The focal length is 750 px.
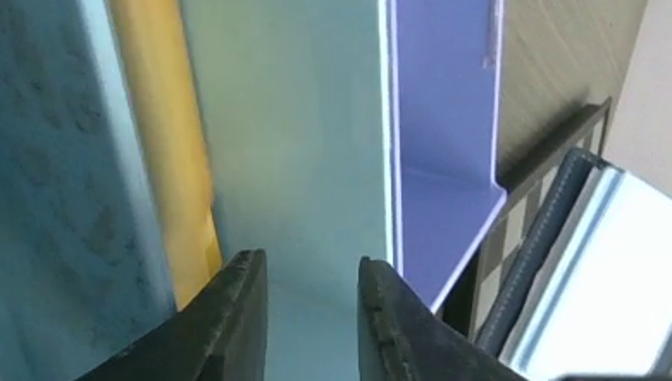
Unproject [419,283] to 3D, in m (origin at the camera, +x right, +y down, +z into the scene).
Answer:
(0.025, 0.028, 0.223)

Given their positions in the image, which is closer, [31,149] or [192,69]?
[31,149]

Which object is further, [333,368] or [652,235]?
[652,235]

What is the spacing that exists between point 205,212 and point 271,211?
0.020 metres

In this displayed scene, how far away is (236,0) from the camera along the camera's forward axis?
0.175 m

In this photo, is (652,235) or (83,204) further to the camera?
(652,235)

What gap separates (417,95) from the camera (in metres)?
0.253

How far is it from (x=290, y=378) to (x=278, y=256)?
3.8 cm

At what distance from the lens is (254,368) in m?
0.132

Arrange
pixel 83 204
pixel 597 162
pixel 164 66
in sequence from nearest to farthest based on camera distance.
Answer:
pixel 83 204 < pixel 164 66 < pixel 597 162

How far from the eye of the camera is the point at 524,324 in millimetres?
312

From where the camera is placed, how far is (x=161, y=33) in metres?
0.181

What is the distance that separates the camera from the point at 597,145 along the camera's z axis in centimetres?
69.1

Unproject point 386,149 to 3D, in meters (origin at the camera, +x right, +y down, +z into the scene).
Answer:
(0.012, -0.010, 0.175)

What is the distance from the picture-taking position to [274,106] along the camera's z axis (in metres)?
0.187

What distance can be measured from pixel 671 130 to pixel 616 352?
58.5 centimetres

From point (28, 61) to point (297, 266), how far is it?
12.3 centimetres

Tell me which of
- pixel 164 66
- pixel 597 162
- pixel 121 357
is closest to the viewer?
pixel 121 357

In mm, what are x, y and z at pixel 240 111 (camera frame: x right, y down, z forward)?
(-25, -21, 195)

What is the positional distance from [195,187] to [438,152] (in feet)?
0.312

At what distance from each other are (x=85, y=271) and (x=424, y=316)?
0.185 feet

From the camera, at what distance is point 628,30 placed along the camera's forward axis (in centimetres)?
78.9

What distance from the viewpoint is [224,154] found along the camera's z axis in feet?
0.678
